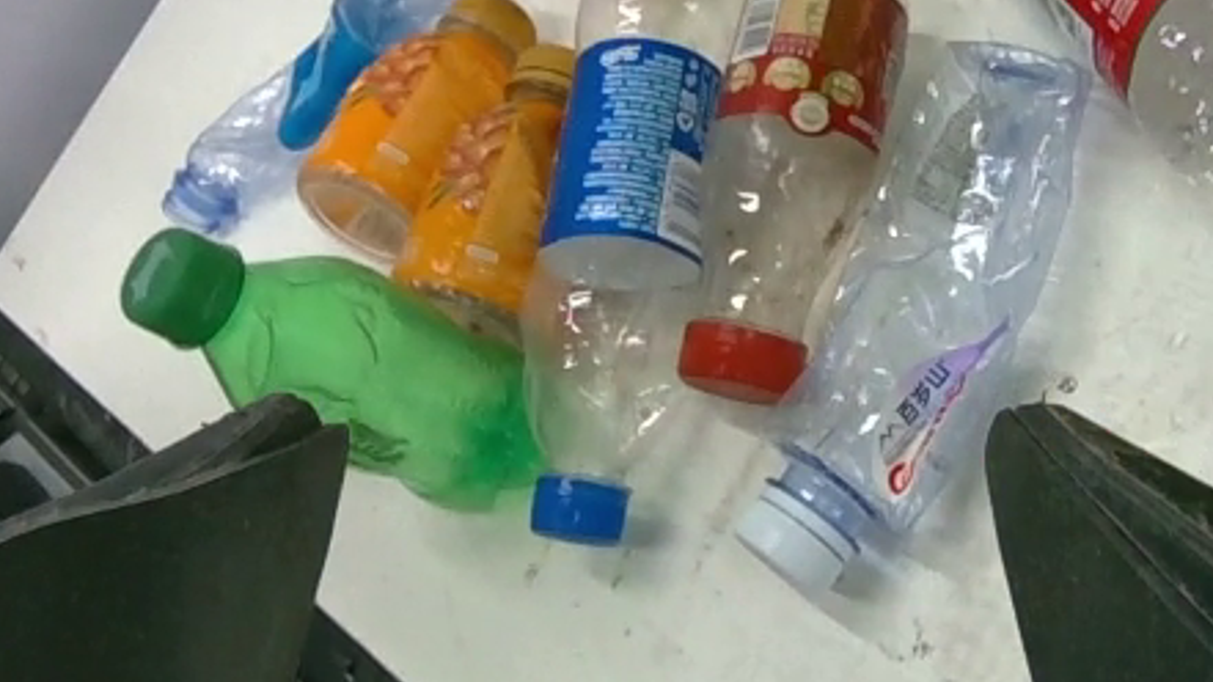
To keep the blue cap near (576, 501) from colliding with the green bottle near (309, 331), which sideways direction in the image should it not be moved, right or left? left
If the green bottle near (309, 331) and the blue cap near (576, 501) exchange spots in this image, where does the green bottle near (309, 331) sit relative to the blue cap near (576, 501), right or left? right
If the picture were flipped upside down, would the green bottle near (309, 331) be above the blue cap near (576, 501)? no
